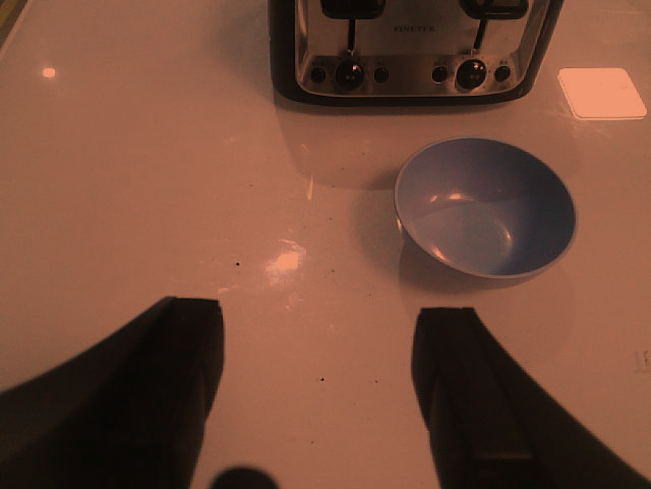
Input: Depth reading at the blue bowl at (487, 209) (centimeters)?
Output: 43 cm
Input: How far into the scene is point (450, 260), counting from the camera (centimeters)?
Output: 41 cm
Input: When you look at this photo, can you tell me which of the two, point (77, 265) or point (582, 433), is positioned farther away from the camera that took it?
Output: Point (77, 265)
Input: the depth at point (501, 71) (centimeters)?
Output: 48 cm
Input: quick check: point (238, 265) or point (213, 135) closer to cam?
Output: Point (238, 265)
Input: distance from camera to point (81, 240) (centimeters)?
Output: 42 cm
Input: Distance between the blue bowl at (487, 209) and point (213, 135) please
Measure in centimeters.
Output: 27 cm
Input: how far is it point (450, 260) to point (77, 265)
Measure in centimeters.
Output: 30 cm
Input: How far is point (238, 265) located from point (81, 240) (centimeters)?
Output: 14 cm
